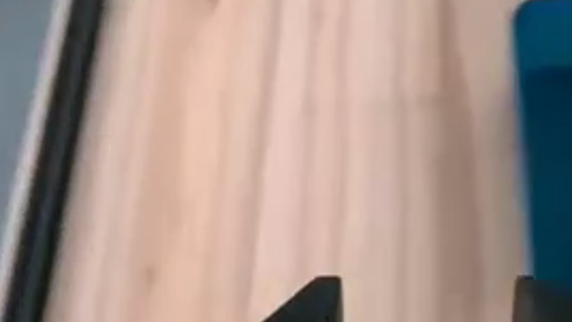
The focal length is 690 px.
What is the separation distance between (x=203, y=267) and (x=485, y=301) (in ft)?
0.582

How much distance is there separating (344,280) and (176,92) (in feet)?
0.600

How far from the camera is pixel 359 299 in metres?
0.418

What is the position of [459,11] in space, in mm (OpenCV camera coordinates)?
(124, -105, 483)

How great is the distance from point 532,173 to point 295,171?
15.3 centimetres

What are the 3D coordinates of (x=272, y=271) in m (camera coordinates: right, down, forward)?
(-0.008, 0.070, 0.436)

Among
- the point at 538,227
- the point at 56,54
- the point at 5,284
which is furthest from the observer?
the point at 56,54

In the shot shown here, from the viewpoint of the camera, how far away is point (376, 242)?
1.410 feet

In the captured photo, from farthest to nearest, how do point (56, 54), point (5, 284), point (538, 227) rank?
1. point (56, 54)
2. point (5, 284)
3. point (538, 227)

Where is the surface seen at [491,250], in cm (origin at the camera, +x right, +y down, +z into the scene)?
(12.7, 5.5, 41.3)

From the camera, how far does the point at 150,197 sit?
0.473m

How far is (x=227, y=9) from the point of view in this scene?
0.522m

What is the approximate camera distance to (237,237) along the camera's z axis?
449mm

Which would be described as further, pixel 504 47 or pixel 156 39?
pixel 156 39

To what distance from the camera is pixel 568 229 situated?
1.325 feet

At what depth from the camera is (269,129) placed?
18.71 inches

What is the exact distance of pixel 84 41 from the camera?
1.715ft

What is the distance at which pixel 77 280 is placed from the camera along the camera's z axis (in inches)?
18.12

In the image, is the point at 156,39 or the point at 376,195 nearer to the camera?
the point at 376,195

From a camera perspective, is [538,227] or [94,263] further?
[94,263]

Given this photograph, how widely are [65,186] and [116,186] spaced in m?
0.035

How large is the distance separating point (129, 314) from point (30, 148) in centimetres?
13.8

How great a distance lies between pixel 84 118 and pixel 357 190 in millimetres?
203
